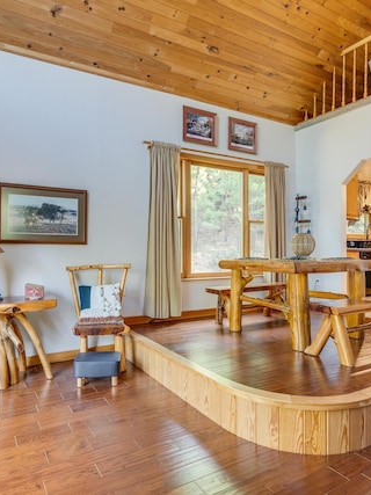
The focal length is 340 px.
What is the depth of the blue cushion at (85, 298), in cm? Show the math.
Edges: (84, 284), (84, 309)
Physical size ≈ 24.0 cm
Size in pixels = 309 − 284 = 25 px
Distance = focal length × physical size ÷ size in pixels = 340 × 24.0 ÷ 25 = 326.4 cm
